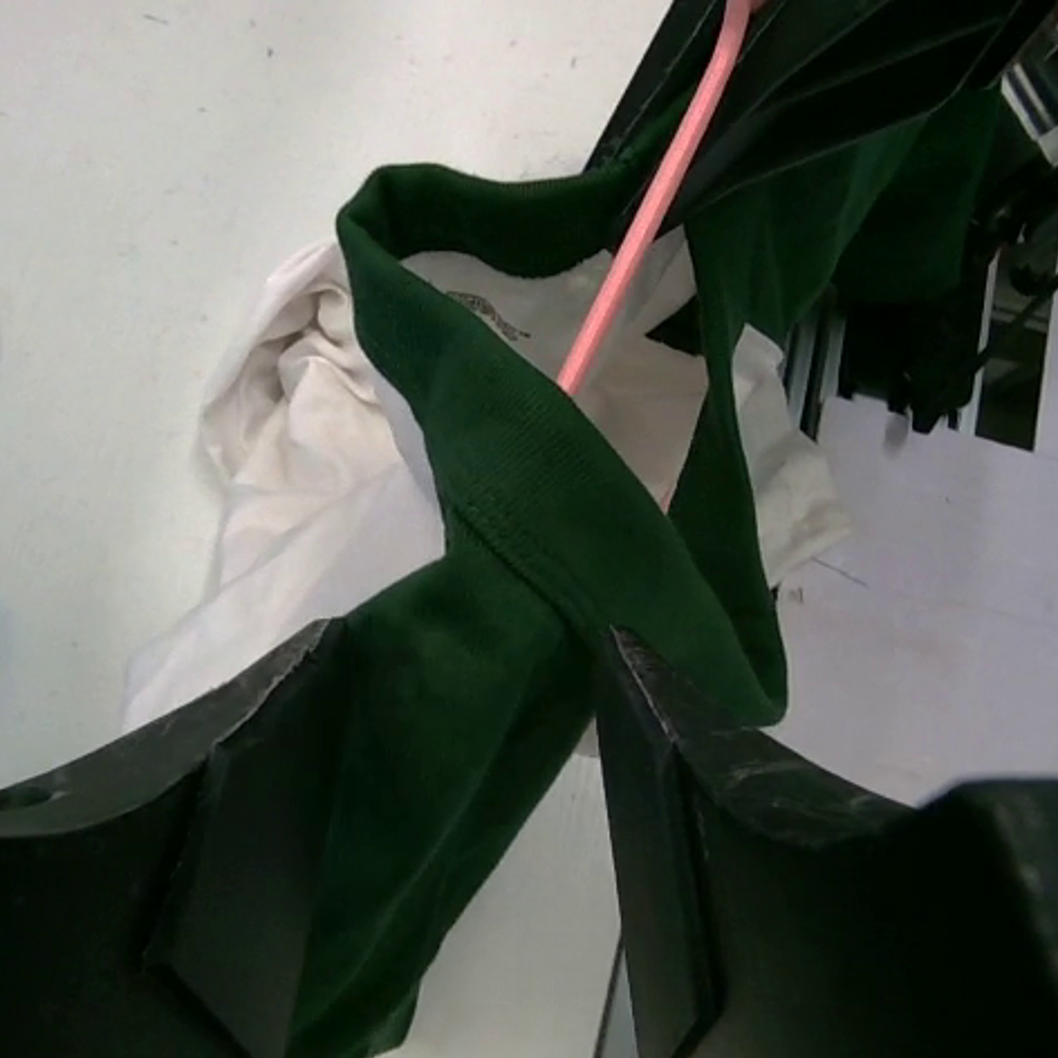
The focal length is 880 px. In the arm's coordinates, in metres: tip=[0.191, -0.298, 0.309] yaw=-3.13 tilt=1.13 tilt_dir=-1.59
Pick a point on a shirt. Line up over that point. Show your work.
Shirt: pixel (541, 476)
Spot straight below the gripper: (469, 645)
Gap right in the picture: about 0.011 m
Gap up in the picture: about 0.026 m
Picture right, in the arm's axes = (cos(yaw), sin(yaw)) = (cos(-3.13), sin(-3.13)) = (-1.000, -0.012)
Picture up, in the arm's axes = (-sin(yaw), cos(yaw)) = (0.012, -1.000)
Move = gap right * picture right + gap up * picture up = 0.011 * (-1.000, -0.012) + 0.026 * (0.012, -1.000) = (-0.011, -0.026) m
Target = tip + move = (0.191, -0.298) + (-0.011, -0.026) = (0.180, -0.324) m
Length of the move = sqrt((-0.011)^2 + (-0.026)^2) = 0.028 m
Lined up before the move (within 0.02 m)? 0.028 >= 0.02, so no
